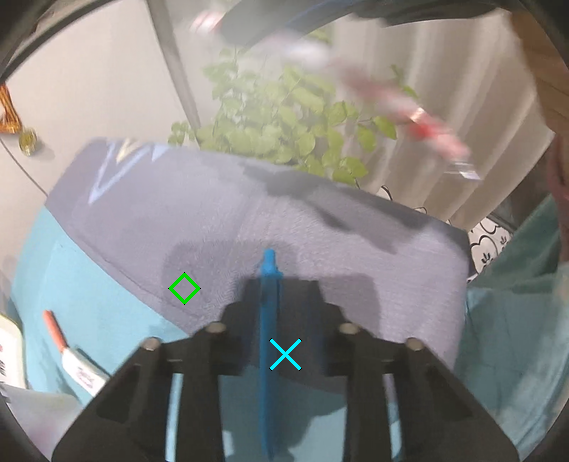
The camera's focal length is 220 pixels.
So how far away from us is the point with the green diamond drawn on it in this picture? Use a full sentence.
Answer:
The point with the green diamond drawn on it appears at a camera distance of 13.4 centimetres.
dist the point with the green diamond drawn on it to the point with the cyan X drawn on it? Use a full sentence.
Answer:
Measured point to point, the point with the green diamond drawn on it and the point with the cyan X drawn on it are 7.9 centimetres apart.
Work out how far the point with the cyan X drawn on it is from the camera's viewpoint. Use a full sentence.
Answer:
Looking through the camera, the point with the cyan X drawn on it is about 11.1 centimetres away.
